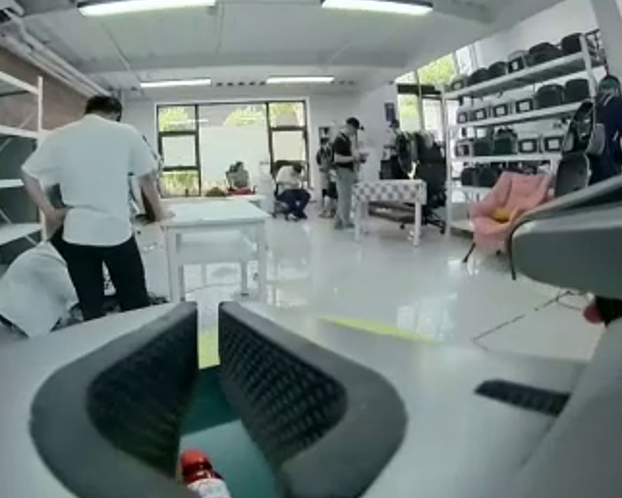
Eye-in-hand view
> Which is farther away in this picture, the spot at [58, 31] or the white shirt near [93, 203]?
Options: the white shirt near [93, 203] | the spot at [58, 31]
the spot at [58, 31]
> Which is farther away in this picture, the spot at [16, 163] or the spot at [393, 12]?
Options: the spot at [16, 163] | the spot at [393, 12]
the spot at [393, 12]
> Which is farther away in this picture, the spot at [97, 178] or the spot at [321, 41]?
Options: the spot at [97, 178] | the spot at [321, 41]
the spot at [321, 41]
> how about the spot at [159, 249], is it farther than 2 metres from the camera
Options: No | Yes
Yes
